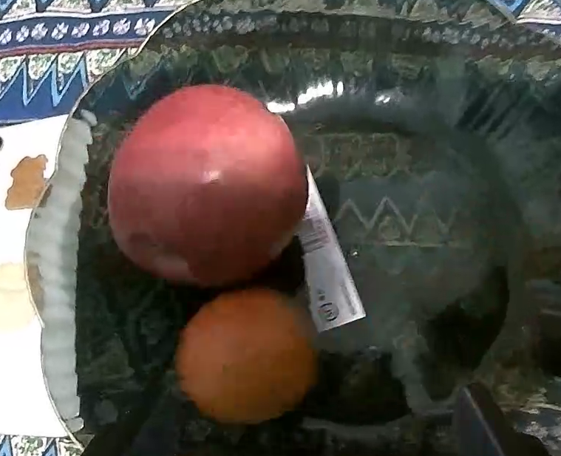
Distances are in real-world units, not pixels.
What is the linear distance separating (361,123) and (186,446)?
16.5 cm

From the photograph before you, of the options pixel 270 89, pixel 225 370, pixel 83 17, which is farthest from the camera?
pixel 83 17

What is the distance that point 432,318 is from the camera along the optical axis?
18.2cm

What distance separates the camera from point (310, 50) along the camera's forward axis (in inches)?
8.28

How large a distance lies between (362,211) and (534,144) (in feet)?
0.28

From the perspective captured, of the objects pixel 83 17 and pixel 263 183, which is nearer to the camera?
pixel 263 183

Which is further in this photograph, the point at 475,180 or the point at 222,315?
the point at 475,180

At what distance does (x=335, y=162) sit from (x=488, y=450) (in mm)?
151

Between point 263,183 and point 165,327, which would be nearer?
point 263,183

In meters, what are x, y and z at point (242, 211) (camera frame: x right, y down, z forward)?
(-0.012, -0.005, 0.144)

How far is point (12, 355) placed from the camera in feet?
0.58

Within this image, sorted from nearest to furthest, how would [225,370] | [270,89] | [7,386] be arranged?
[225,370], [7,386], [270,89]

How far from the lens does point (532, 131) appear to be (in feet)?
0.58

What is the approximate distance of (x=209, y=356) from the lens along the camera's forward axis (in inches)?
5.63

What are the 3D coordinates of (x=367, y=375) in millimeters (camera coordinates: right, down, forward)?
(35, 60, 175)

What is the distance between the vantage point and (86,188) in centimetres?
20.2

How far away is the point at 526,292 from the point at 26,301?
0.23m

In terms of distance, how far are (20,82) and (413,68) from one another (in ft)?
0.73

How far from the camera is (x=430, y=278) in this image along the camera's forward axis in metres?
0.19

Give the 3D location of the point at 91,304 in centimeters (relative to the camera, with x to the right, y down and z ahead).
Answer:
(-8.4, 3.2, 18.6)

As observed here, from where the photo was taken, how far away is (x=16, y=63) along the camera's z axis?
0.23 m

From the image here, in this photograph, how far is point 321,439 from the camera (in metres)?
0.17

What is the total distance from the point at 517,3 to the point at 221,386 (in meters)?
0.26
